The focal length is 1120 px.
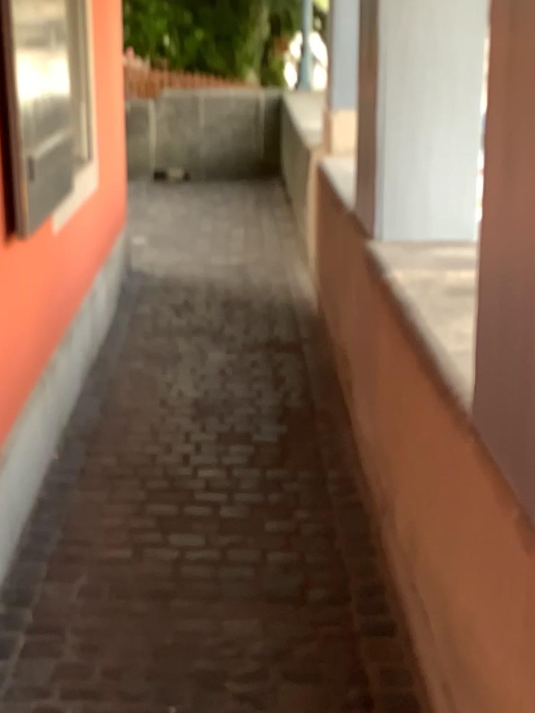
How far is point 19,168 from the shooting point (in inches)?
121

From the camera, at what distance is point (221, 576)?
2.89 m

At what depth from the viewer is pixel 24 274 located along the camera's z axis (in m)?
3.27

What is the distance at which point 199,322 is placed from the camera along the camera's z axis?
4.98 m

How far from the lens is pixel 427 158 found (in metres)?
3.35

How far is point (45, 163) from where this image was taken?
11.0 ft

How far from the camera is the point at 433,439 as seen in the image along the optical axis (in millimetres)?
2257

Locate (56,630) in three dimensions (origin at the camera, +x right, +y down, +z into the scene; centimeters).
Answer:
(-50, 64, 264)

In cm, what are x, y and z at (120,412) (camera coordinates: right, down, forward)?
(-52, 20, 396)

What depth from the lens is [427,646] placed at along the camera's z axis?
92.9 inches

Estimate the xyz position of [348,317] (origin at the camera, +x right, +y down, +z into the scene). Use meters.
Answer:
(0.27, -0.13, 3.74)

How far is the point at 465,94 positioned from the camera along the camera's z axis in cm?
318

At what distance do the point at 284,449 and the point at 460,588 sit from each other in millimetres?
1676
